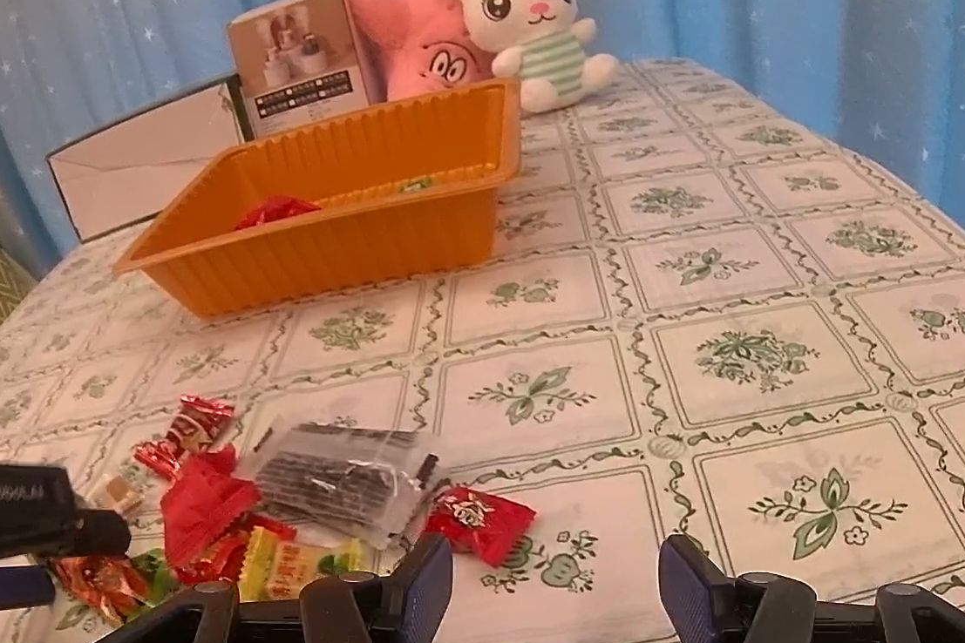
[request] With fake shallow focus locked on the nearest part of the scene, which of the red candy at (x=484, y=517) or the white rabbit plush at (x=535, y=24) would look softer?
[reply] The white rabbit plush
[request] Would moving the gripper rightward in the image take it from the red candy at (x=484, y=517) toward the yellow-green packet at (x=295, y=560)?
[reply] No
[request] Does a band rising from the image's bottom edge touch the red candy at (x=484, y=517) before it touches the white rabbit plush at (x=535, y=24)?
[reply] Yes
